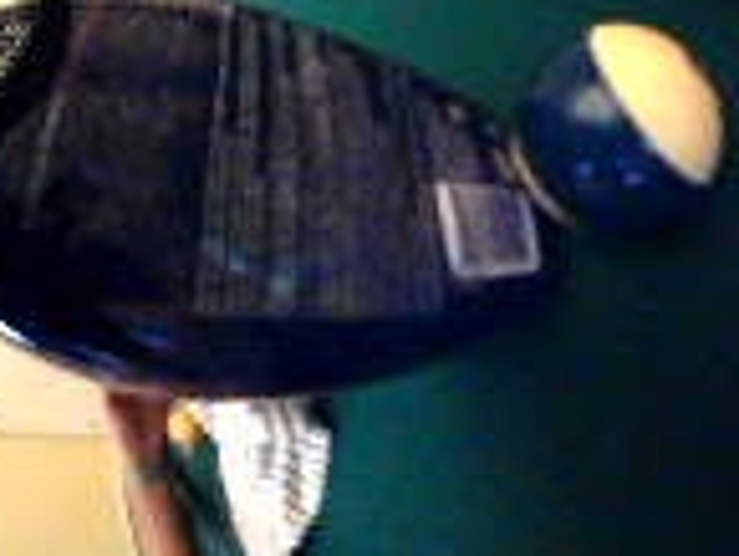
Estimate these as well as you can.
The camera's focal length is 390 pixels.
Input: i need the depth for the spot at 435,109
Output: 11.6 centimetres
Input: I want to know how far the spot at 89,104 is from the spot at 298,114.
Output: 4.7 centimetres
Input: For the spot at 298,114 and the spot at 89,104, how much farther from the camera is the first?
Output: 2.8 centimetres
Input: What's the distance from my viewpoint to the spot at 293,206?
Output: 8.0 centimetres
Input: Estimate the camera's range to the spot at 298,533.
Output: 26.0 centimetres
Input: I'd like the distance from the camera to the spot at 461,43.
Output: 17.4 centimetres
